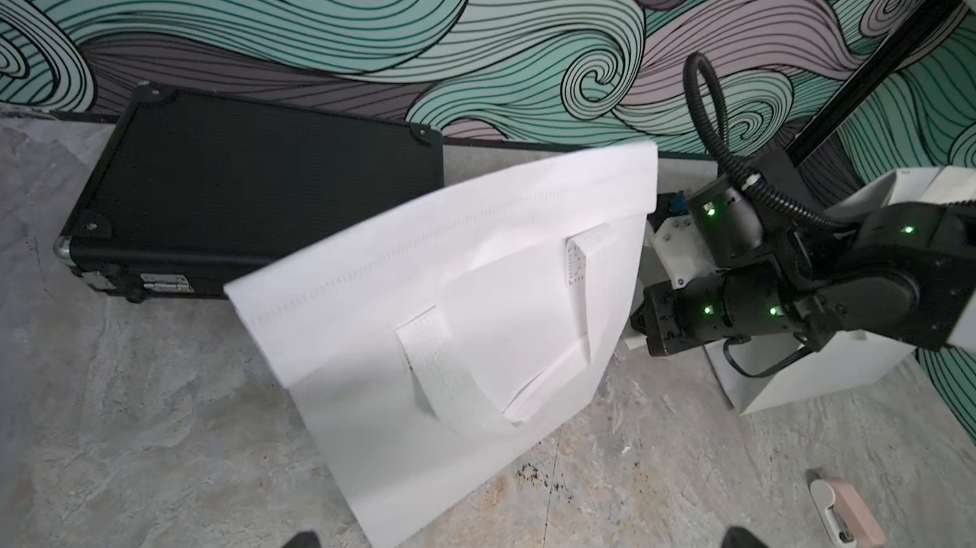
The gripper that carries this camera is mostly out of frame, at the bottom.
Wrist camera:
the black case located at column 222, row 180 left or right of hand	left
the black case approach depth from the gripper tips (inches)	12.5
